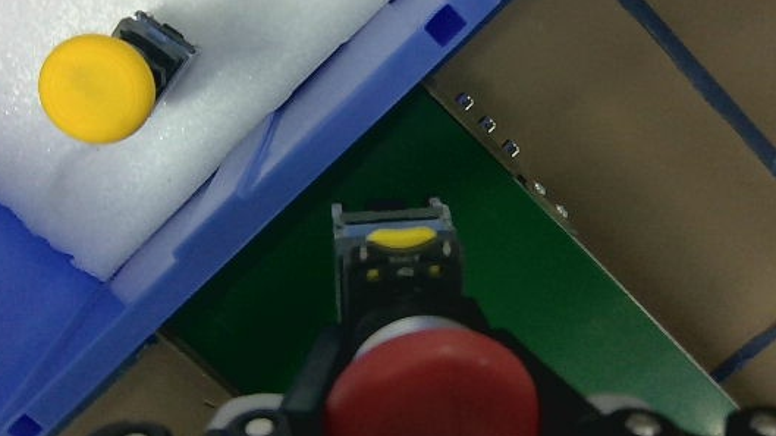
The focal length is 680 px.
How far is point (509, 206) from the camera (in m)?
0.282
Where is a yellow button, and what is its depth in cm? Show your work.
Pixel: (96, 80)
Endpoints: (38, 89), (154, 89)
Size in the image = 154 - 38 = 116 px
Actual size ~ 3.8 cm
Depth = focal length * actual size / size in the image = 680 * 3.8 / 116 = 22.3 cm
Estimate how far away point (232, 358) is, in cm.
29.1
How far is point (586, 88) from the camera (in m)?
0.345
